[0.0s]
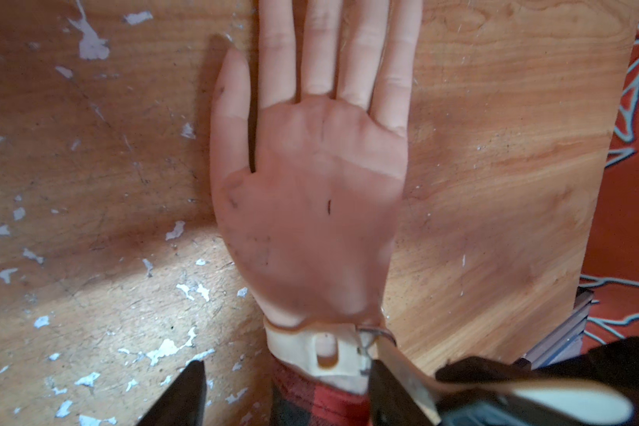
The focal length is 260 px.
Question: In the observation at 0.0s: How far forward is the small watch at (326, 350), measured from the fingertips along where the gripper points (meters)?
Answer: approximately 0.023 m

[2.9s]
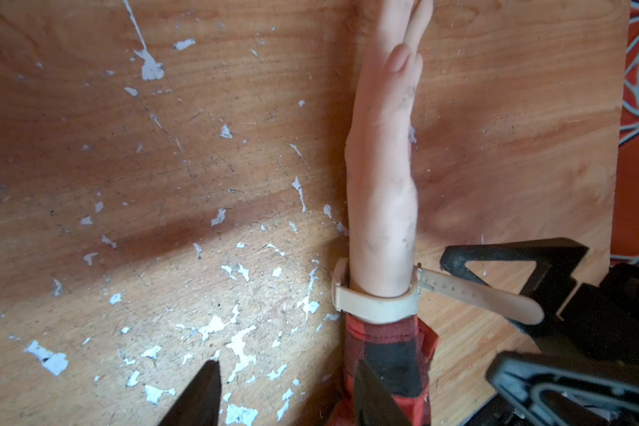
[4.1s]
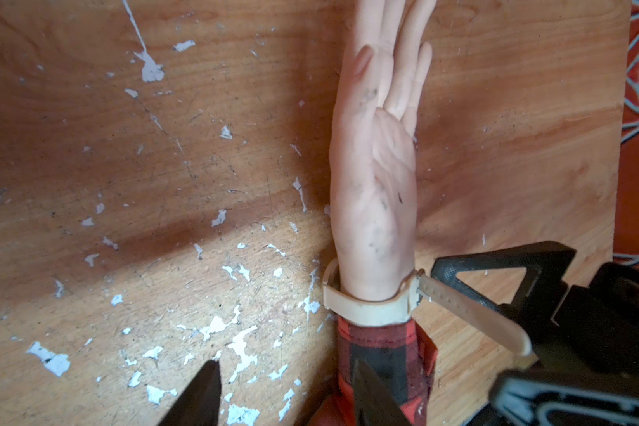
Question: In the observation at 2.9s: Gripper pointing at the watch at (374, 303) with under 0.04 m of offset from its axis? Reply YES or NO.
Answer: NO

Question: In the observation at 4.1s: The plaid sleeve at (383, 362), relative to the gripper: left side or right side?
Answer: right

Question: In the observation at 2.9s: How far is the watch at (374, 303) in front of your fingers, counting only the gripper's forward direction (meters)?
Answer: approximately 0.060 m

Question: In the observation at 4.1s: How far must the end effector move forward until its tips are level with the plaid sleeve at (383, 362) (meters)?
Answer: approximately 0.047 m

